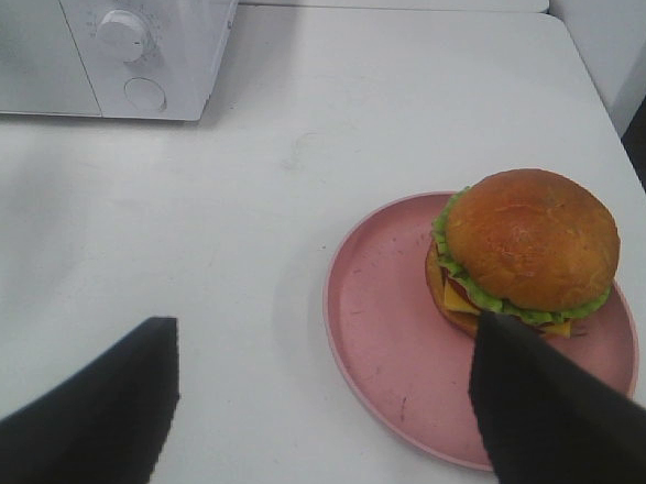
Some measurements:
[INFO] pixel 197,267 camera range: 43.1 centimeters
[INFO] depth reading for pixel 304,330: 39.6 centimeters
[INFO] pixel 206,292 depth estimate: 41.6 centimeters
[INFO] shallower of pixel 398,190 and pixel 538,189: Pixel 538,189
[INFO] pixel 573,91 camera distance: 57.8 centimeters
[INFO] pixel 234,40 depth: 63.6 centimeters
